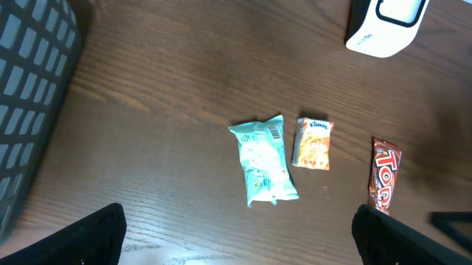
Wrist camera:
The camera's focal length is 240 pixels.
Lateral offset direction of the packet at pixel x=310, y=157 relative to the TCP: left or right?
Right.

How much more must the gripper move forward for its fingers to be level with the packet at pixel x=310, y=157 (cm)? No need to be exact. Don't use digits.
Twenty-three centimetres.

